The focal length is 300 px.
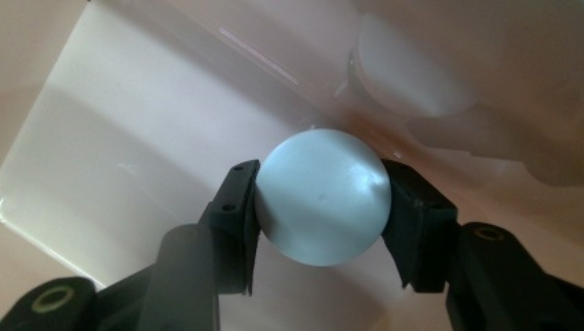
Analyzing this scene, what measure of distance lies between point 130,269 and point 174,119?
84 mm

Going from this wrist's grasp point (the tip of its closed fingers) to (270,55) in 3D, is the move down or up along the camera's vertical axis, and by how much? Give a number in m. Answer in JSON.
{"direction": "up", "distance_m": 0.056}

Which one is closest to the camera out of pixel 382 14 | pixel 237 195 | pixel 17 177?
pixel 237 195

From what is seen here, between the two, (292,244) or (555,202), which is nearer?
(292,244)

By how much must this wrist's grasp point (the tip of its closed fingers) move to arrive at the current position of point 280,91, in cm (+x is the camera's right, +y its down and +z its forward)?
(-1.4, -4.0, 2.5)

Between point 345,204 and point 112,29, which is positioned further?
point 112,29

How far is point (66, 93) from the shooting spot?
0.474ft

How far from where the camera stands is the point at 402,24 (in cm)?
13.1

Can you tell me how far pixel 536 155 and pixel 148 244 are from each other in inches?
7.59

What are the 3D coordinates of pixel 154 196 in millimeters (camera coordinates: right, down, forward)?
(-68, 16, 150)

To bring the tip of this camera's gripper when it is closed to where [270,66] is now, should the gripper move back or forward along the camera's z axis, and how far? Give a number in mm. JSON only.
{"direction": "forward", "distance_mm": 23}

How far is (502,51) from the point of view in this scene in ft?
0.424

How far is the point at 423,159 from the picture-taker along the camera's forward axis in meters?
0.139

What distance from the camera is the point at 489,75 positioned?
0.430 feet

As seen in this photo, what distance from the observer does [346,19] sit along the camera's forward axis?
131 millimetres

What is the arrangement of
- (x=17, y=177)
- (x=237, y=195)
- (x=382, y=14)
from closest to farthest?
(x=237, y=195) → (x=382, y=14) → (x=17, y=177)

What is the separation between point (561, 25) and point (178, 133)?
17.5 cm

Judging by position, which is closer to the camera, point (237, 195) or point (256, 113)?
point (237, 195)

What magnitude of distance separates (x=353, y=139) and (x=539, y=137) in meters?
0.104

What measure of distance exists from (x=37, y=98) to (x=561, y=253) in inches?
10.50

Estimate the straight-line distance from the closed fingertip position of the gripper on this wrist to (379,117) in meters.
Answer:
0.048

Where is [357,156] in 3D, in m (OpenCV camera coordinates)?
(0.019, -0.002, 0.086)

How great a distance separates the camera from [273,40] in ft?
0.439

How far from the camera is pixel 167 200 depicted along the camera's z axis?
0.150 metres

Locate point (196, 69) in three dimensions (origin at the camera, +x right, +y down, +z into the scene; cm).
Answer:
(-4.4, -4.4, 13.9)

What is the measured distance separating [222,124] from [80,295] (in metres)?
0.098

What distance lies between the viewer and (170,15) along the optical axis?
0.136m
